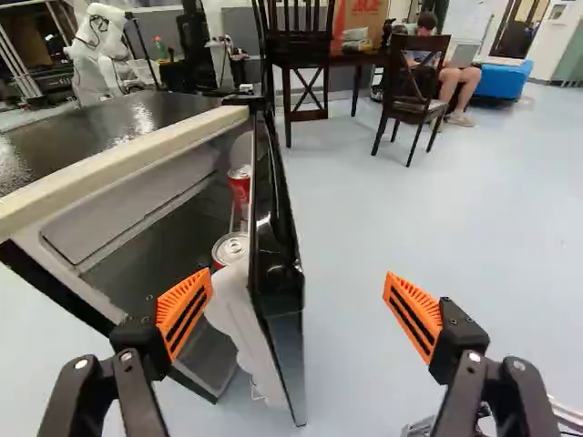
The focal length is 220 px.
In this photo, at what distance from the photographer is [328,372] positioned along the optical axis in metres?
0.78

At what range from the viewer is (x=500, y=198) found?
5.137ft

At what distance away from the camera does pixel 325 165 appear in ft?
6.48

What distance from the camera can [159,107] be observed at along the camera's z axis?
46.1cm

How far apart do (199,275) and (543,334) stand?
1.34 m

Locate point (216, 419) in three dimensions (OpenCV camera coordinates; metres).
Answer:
(-0.272, 0.620, 0.689)

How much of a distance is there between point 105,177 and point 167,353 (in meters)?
0.27

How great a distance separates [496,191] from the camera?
5.334 ft

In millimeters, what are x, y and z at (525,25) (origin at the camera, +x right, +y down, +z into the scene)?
(5534, -4994, 4984)

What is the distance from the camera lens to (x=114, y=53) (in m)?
1.77

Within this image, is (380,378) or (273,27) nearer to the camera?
(380,378)

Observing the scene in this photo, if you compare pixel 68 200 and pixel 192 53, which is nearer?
pixel 68 200

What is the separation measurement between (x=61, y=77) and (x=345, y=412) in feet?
21.35

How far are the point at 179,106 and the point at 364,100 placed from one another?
3.98 m

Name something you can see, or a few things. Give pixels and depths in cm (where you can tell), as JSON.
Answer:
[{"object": "dark wooden chair", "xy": [414, 86], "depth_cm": 159.7}, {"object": "black door", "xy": [279, 282]}, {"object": "red can", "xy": [239, 181]}]

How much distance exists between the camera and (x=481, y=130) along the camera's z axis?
2564 mm

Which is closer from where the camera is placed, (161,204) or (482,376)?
(482,376)

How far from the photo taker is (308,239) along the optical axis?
1281 mm
